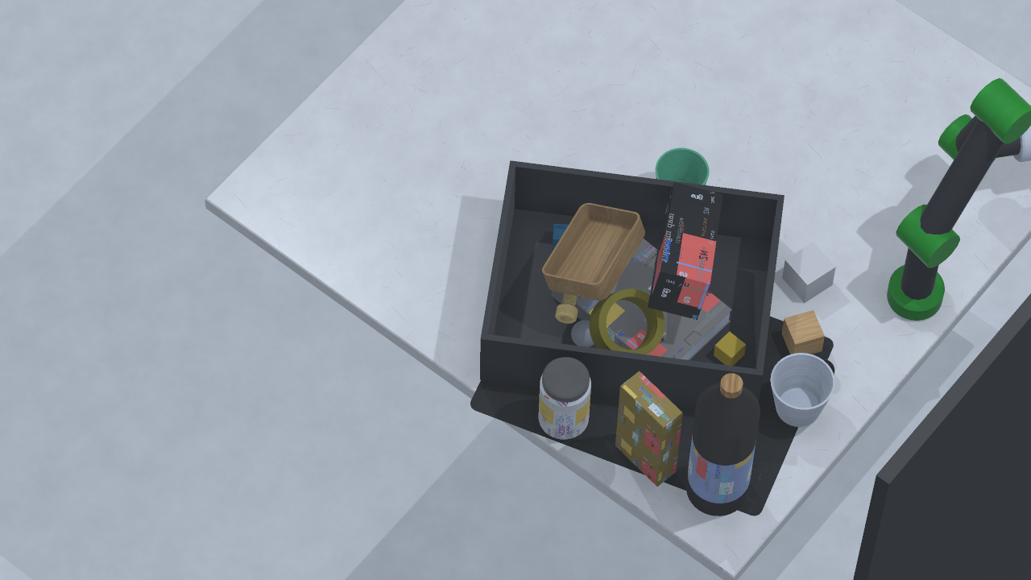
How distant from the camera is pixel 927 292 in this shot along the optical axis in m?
5.257

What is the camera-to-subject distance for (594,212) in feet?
17.288

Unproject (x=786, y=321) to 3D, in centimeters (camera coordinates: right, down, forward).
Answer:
(39.0, 4.6, 523.7)

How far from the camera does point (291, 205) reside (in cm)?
537.6

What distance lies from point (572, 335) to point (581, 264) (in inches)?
4.07

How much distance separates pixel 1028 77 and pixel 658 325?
1653 mm

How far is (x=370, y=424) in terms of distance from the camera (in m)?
6.218

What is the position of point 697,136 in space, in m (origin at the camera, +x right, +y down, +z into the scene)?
(0.272, -0.229, 5.446)

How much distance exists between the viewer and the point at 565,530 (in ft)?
20.089

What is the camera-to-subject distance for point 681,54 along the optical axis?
18.110ft

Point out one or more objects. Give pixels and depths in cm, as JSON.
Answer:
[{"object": "cup", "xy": [801, 387], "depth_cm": 522.8}, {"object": "tray", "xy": [594, 251], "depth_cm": 523.9}]

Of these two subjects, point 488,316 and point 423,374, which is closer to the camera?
point 488,316

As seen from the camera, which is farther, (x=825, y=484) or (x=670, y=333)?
(x=825, y=484)

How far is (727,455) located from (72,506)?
156.4 centimetres

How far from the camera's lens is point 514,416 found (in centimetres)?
520.3

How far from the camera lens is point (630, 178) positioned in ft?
17.278

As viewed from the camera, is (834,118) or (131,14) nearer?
(834,118)

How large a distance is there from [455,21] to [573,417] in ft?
2.434
